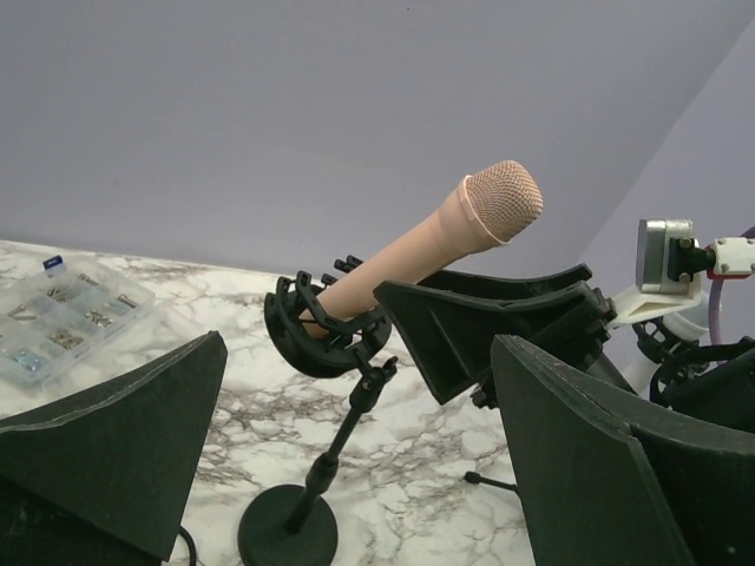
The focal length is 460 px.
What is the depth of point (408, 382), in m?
0.778
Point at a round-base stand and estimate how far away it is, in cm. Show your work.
Position in the image: (266, 543)
Endpoints: (240, 525), (336, 525)
Size in pixels = 336 - 240 = 96 px
Actual size ≈ 10.8 cm
Depth = focal length × actual size / size in pixels = 460 × 10.8 / 96 = 51.8 cm
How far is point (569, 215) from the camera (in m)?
1.013
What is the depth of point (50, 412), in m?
0.086
